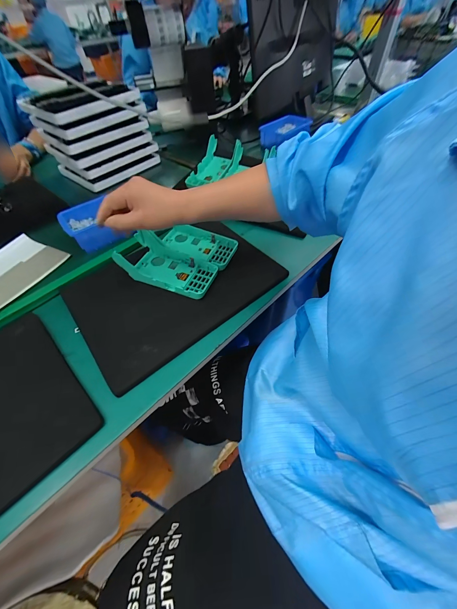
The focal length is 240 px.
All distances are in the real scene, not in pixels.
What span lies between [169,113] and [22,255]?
584 mm

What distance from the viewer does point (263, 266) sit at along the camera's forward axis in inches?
17.82

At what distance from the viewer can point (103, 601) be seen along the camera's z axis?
0.350 m

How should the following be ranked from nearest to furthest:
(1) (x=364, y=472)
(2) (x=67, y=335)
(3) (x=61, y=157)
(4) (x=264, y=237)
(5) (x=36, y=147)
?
(1) (x=364, y=472) → (2) (x=67, y=335) → (4) (x=264, y=237) → (3) (x=61, y=157) → (5) (x=36, y=147)

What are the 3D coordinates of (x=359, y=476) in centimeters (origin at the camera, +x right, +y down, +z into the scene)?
(10.2, 13.4, 19.0)

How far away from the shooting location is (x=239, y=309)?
1.339 feet

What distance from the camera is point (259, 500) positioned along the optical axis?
31.0 cm

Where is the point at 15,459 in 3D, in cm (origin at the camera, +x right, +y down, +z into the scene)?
(-25.0, 18.1, 28.7)

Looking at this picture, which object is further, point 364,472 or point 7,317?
point 7,317

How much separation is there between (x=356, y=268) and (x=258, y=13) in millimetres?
831

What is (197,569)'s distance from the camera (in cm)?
32.4

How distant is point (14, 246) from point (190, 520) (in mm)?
610

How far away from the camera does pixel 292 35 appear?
2.187ft

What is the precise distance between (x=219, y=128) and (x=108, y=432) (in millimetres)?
900

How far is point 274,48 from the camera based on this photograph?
0.641 metres

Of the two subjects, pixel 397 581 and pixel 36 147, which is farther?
pixel 36 147

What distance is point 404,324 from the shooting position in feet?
0.469

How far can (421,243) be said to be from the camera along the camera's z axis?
0.470 feet

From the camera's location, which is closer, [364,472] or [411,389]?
[411,389]

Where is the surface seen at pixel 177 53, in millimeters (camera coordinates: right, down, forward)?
(-136, -667, 650)

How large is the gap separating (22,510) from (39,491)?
0.82 inches

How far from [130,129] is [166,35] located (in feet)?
0.709

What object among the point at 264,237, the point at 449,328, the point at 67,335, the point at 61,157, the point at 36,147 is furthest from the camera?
the point at 36,147
